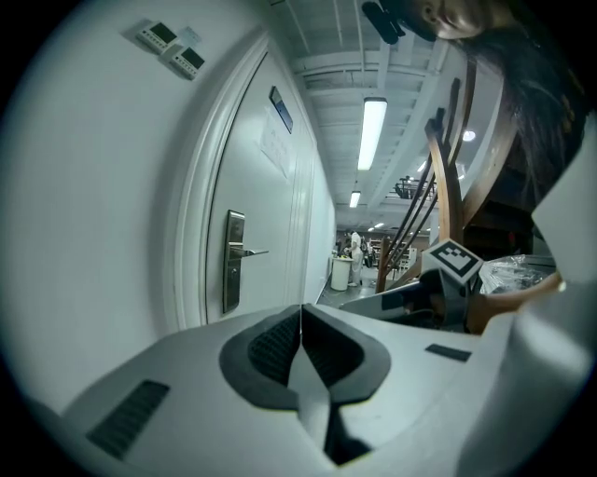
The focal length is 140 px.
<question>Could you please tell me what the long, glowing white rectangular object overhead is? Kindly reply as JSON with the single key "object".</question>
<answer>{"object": "ceiling light"}</answer>
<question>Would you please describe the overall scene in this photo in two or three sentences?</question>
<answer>This is a wide-angle indoor view with a gripper's dark jaws in the foreground and a closed, pale door in a white wall on the left. On the right are curved wooden pieces, a black-and-white patterned marker and part of a person with long dark hair. Farther back, the room opens out beneath a pale ceiling, with more furnishings in the distance.</answer>
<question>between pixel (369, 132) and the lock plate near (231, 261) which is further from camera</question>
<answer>pixel (369, 132)</answer>
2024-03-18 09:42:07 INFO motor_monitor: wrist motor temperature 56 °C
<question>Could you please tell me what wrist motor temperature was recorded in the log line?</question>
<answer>The recorded wrist motor temperature was 56 °C.</answer>
